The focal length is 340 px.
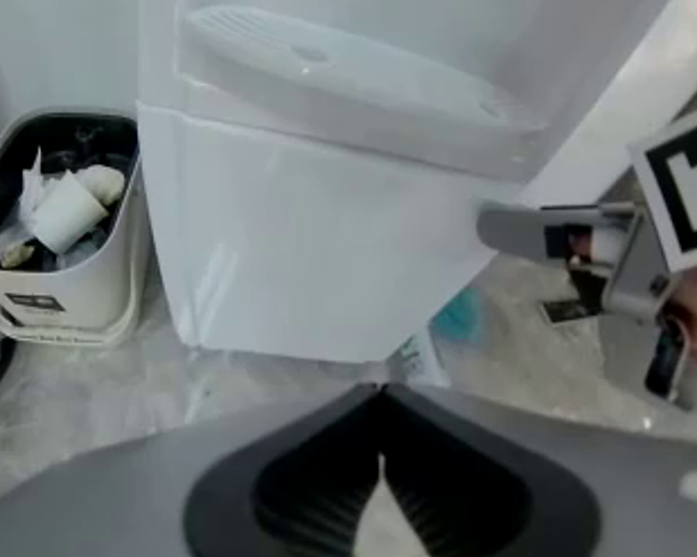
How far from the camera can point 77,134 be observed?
37.4cm

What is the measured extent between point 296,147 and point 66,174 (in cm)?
29.7

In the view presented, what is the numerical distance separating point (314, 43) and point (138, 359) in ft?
1.531

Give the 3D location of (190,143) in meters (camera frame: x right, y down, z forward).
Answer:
(-0.097, -0.079, 0.186)

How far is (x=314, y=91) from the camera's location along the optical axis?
14.8 centimetres

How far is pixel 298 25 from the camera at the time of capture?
15.0 centimetres

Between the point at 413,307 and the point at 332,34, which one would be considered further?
the point at 413,307

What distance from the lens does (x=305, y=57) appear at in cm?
14.1

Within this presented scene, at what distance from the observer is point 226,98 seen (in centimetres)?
16.1

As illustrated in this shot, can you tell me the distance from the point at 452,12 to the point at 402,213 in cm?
14.4

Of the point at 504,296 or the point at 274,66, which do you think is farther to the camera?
the point at 504,296

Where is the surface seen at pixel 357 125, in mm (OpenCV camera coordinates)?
(4, -83, 172)

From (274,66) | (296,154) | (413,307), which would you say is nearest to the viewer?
(274,66)

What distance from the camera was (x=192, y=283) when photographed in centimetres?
30.9

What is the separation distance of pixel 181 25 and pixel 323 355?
15.77 inches

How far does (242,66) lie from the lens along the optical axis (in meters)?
0.139

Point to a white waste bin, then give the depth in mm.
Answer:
(53, 228), 302 mm

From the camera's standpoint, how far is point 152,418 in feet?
1.355
